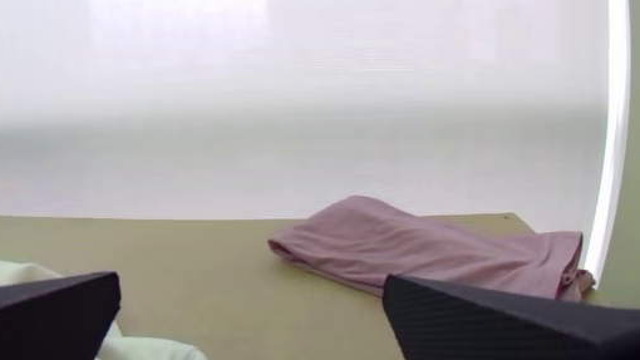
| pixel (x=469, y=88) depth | 59.9 centimetres |
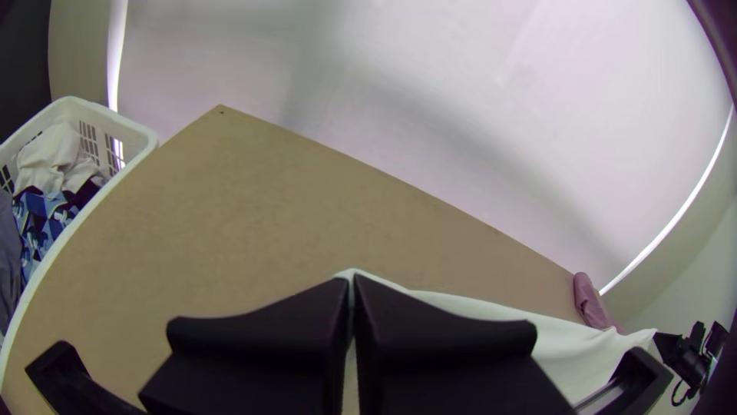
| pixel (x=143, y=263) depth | 20.2 centimetres |
